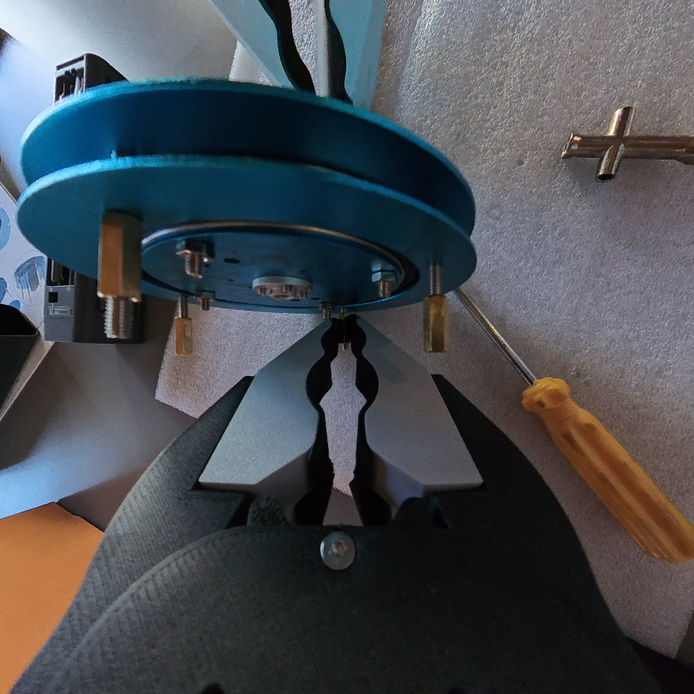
Input: Do you think the grey-black block @ (71, 308) or the small brass standoff @ (436, 325) is closer to the camera?
Output: the small brass standoff
Input: Do you think the foam mat @ (563, 262) or the surface at (416, 223) is closer to the camera?
Output: the surface at (416, 223)
Input: Do you think the surface at (105, 656) or the surface at (49, 593) is closer to the camera?
Output: the surface at (105, 656)
Input: Do you think the surface at (264, 81) or the metal cross wrench @ (616, 146) is closer to the camera?
Output: the metal cross wrench @ (616, 146)
